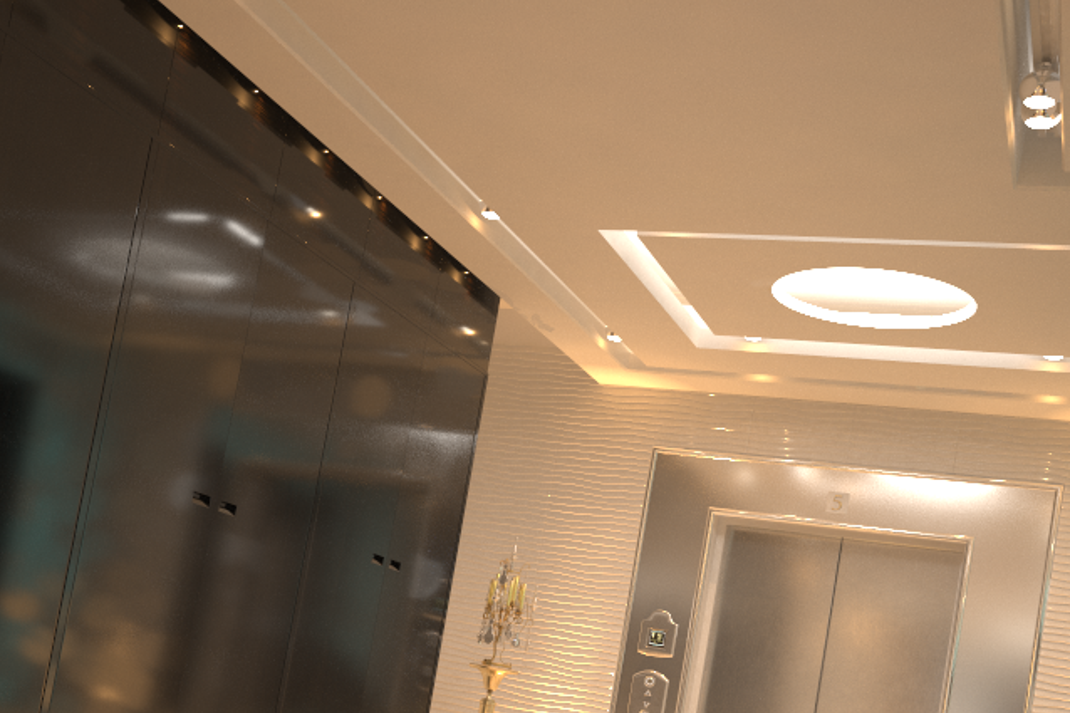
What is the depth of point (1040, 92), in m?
3.810
